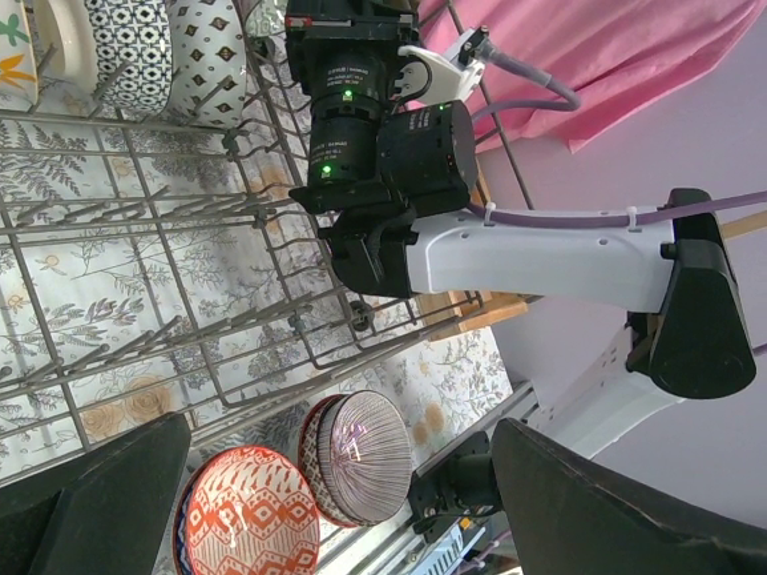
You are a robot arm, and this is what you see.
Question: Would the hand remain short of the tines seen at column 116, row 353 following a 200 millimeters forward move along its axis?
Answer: No

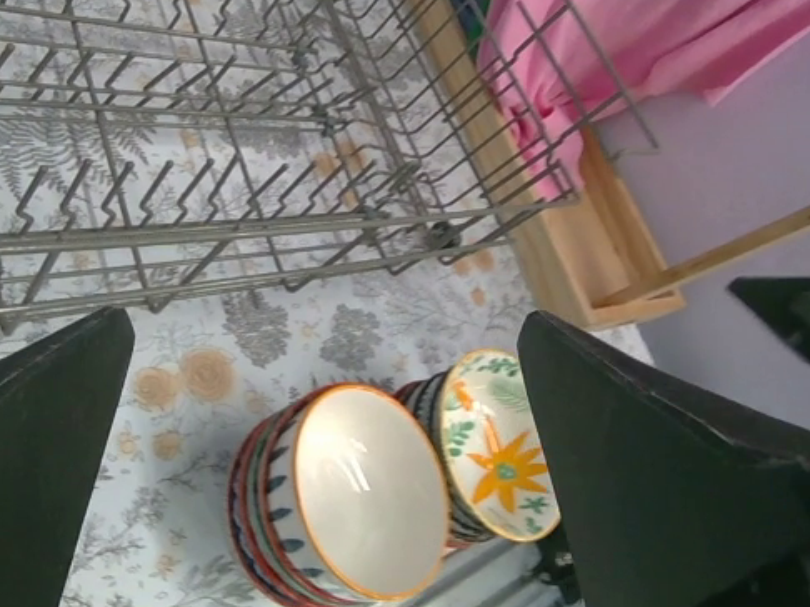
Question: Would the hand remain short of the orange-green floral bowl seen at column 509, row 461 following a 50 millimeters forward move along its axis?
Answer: Yes

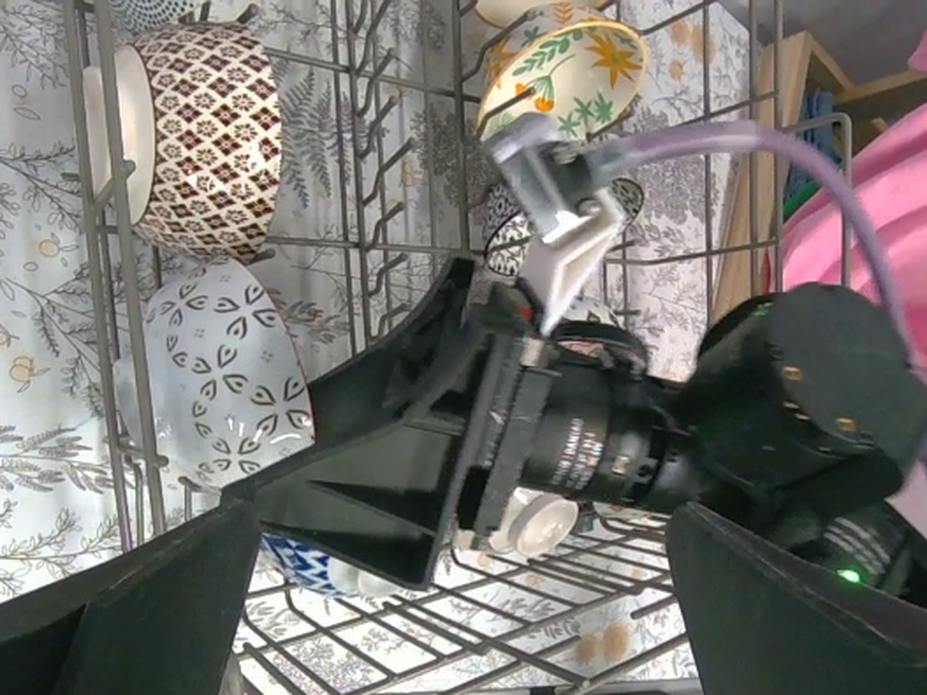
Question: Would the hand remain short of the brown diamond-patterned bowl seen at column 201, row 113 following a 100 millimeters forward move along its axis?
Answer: Yes

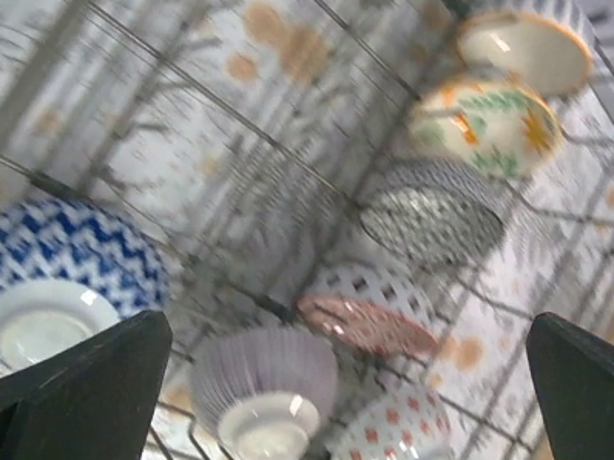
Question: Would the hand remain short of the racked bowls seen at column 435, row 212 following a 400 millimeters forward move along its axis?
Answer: No

